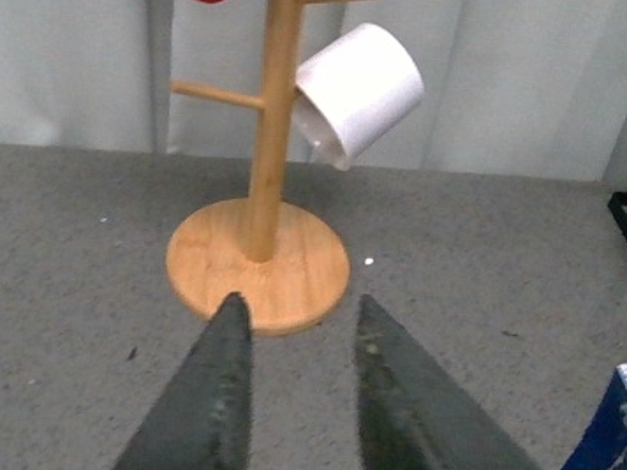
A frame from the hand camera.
### quick q: the spot at pixel (552, 66) farther from cam than the spot at pixel (175, 315)? Write 1 for yes and 0 for no.
1

### Checking: how far is the spot at pixel (585, 469) from my camera right now, in centimeters?
In camera coordinates, the spot at pixel (585, 469) has a depth of 23.7cm.

### Now determine: the spot at pixel (490, 185) or the spot at pixel (578, 6), which is farther from the camera?
Of the spot at pixel (490, 185) and the spot at pixel (578, 6), the one with the larger depth is the spot at pixel (490, 185).

### What distance separates the spot at pixel (471, 115) from the spot at pixel (552, 66), in centimeters?
A string stretched from the spot at pixel (471, 115) to the spot at pixel (552, 66) would measure 7.3cm.

### Let me know whether the spot at pixel (365, 381) is farther from the camera than 5cm. Write 1 for yes and 0 for no.
1

### What is the distance between the spot at pixel (585, 469) and the spot at pixel (175, 315), measured point to point, in centimeters?
The estimated distance from the spot at pixel (175, 315) to the spot at pixel (585, 469) is 28.8cm.

### Tell me how far into the scene the spot at pixel (471, 115) sits, measured from the camera. (in centimeters)
In this image, the depth of the spot at pixel (471, 115) is roughly 61.2cm.

